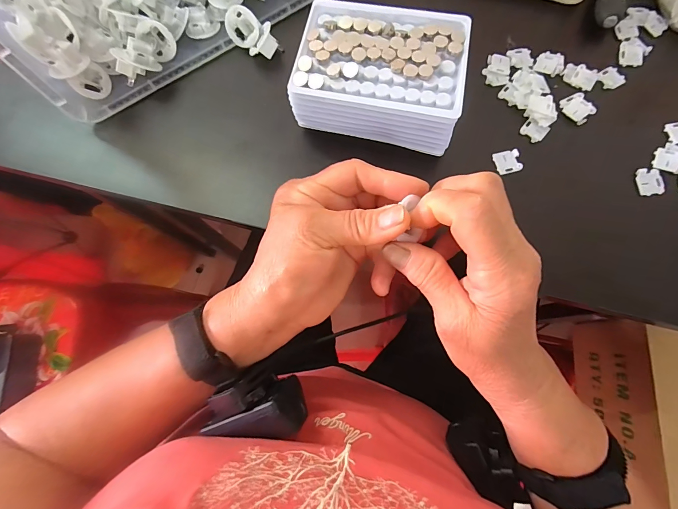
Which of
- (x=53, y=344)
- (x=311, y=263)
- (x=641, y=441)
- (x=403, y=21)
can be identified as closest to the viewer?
(x=311, y=263)

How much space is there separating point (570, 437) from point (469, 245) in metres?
0.142

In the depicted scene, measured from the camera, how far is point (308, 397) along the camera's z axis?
272 millimetres

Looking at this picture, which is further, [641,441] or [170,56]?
[641,441]

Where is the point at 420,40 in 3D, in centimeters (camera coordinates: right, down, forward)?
(6.4, -16.8, 25.6)

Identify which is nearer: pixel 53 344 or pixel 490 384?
pixel 490 384

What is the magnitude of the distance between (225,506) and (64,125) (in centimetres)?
33.3

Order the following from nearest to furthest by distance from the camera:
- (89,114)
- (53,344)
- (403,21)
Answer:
(403,21)
(89,114)
(53,344)

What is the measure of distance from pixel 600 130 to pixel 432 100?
166 millimetres

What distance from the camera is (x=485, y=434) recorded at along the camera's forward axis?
25.7 centimetres

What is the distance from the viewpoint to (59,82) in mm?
287

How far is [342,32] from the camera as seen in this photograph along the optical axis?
261 millimetres

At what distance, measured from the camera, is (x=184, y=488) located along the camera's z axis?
0.184 m

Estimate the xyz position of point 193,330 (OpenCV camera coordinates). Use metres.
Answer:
(-0.092, 0.048, 0.220)

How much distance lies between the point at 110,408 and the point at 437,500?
216 mm

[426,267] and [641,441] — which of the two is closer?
[426,267]

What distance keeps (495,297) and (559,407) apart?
97 millimetres

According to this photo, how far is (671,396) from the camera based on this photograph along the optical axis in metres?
0.370

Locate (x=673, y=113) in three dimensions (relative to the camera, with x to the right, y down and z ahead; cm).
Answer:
(30.0, -12.6, 28.3)

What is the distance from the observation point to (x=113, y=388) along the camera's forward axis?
0.240 meters

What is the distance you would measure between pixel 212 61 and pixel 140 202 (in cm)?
29.9

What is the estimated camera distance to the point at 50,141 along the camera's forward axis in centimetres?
31.6

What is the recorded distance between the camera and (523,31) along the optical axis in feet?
1.103
